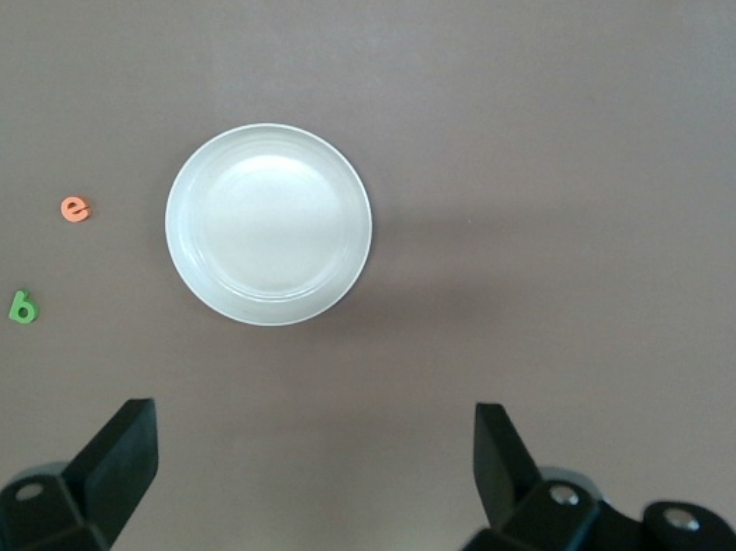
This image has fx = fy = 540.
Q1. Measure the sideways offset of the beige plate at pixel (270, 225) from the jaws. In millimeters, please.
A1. left 71 millimeters

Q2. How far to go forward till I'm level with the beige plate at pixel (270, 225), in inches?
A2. 15.1 inches

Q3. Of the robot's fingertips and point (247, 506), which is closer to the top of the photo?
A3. the robot's fingertips

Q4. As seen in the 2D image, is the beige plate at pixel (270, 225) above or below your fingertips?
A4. above

